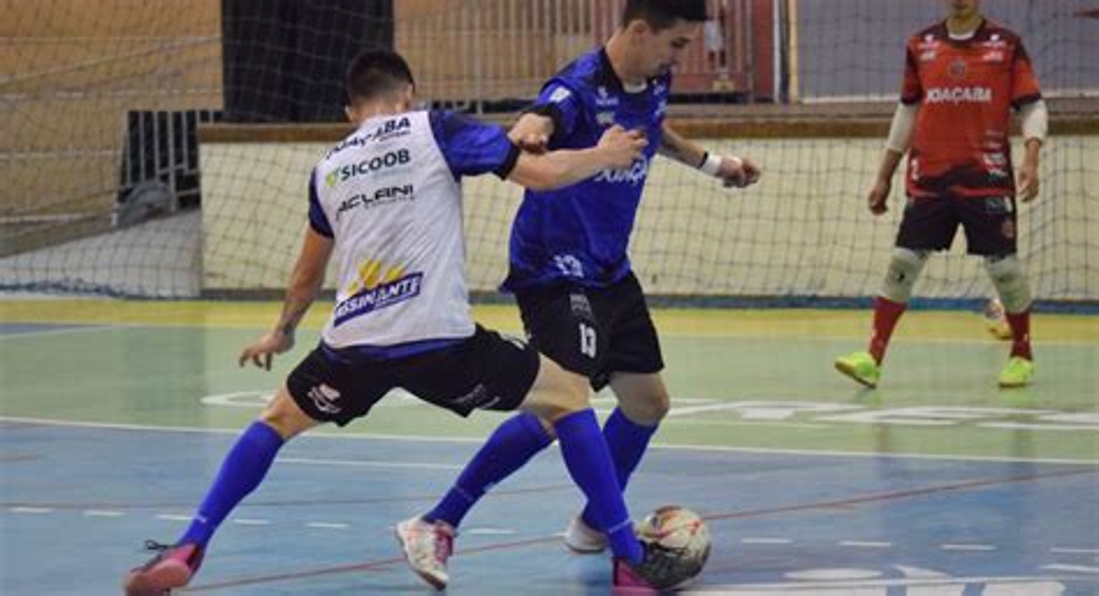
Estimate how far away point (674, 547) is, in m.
12.637
